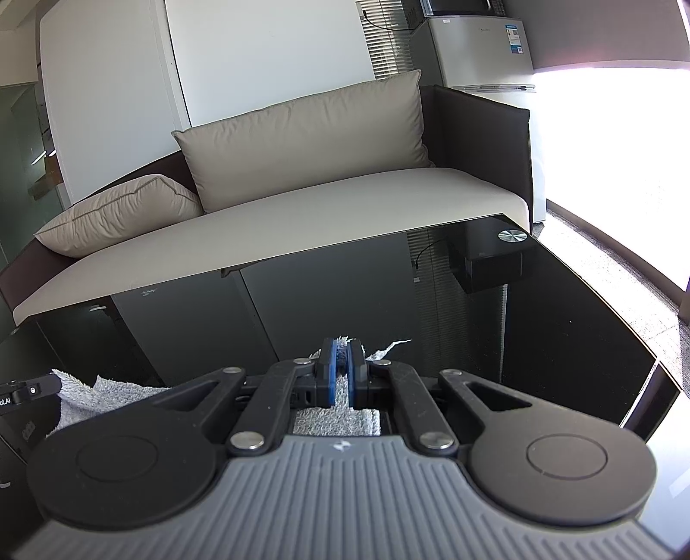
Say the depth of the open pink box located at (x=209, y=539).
I can't tell, because I don't see any open pink box.
How far off is the spot at (x=463, y=336) from whoever took this picture?
The depth is 0.237 meters.
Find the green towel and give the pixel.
I don't see any green towel in this image.
Checking: how far is the towel located at (x=108, y=392) from my camera right now?
0.252 meters or so.
please estimate depth for the spot at (x=286, y=309)
0.337 meters.
Tell me the distance between the camera and the round metal disc located at (x=512, y=235).
It's about 0.368 meters away.
